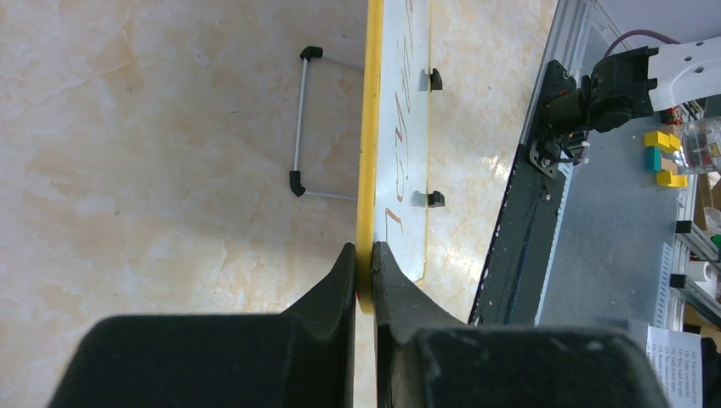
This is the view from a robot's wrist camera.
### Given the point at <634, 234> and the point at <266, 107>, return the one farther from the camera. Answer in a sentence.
Of the point at <634, 234> and the point at <266, 107>, the camera is farther from the point at <634, 234>.

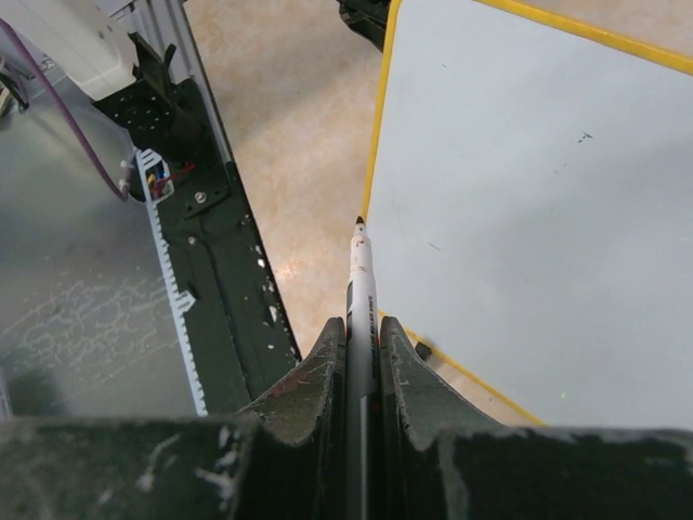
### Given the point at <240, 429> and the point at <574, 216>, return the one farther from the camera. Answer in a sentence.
Of the point at <240, 429> and the point at <574, 216>, the camera is farther from the point at <574, 216>.

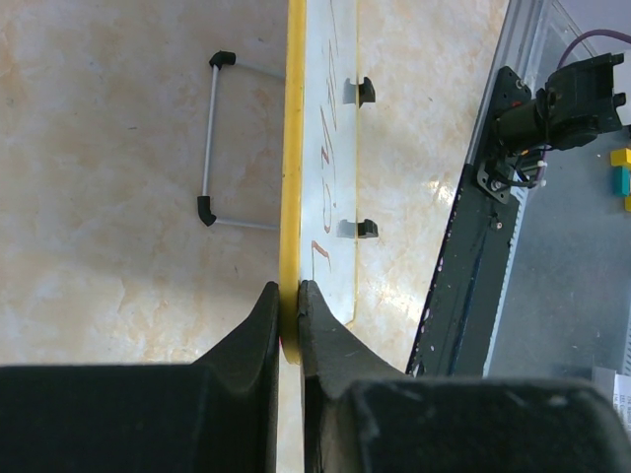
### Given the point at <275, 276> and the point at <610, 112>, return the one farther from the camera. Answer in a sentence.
Of the point at <275, 276> and the point at <610, 112>, the camera is farther from the point at <610, 112>.

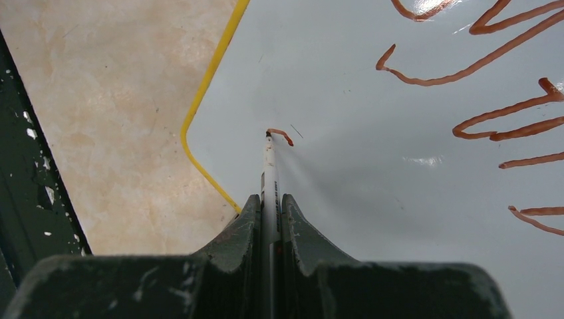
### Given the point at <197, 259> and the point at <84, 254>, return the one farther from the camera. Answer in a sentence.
Of the point at <197, 259> and the point at <84, 254>, the camera is farther from the point at <84, 254>.

